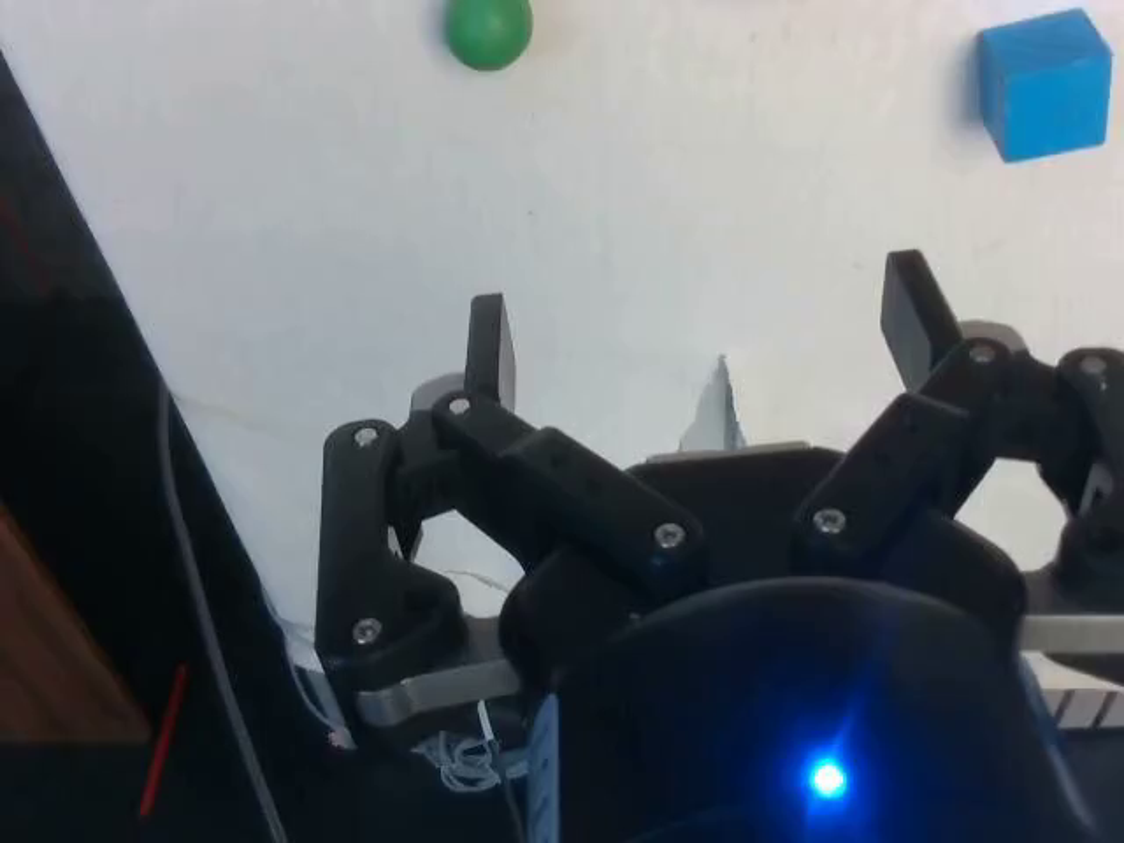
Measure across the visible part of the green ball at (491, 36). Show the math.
Real span ≈ 4.2 cm
Edges: (443, 36), (531, 36)
Span in the image = 531 - 443 = 88 px
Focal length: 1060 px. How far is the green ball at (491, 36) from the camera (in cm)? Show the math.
Depth = focal length × real span / span in the image = 1060 × 4.2 / 88 = 50.6 cm
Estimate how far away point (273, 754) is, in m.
1.14
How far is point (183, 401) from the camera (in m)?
0.74
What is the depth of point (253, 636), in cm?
121.1
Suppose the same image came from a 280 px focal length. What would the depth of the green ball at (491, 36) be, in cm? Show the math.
Depth = focal length × real span / span in the image = 280 × 4.2 / 88 = 13.4 cm
